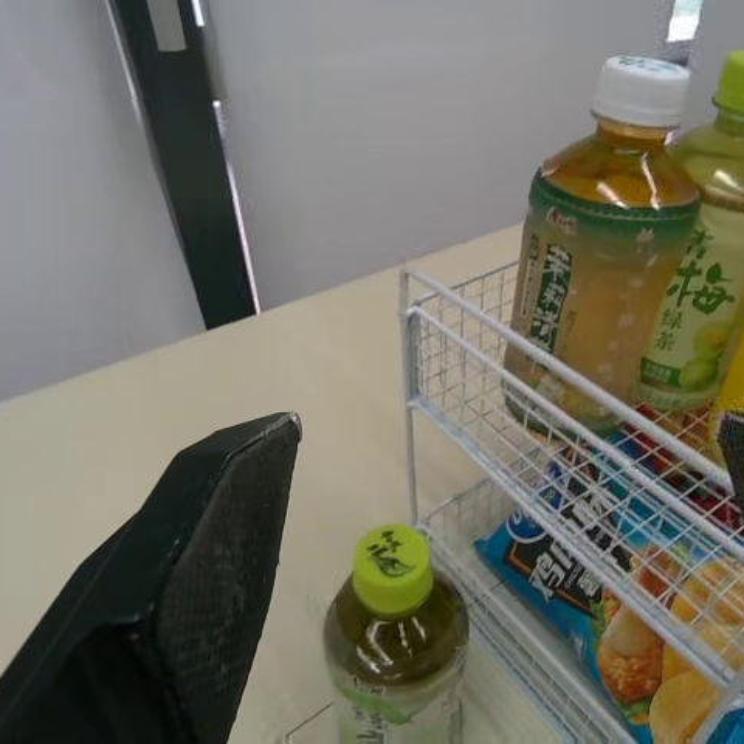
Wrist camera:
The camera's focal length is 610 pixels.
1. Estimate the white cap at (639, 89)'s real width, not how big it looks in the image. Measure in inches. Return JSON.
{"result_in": 1.1}
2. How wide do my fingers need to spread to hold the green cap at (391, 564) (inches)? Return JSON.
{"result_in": 1.1}
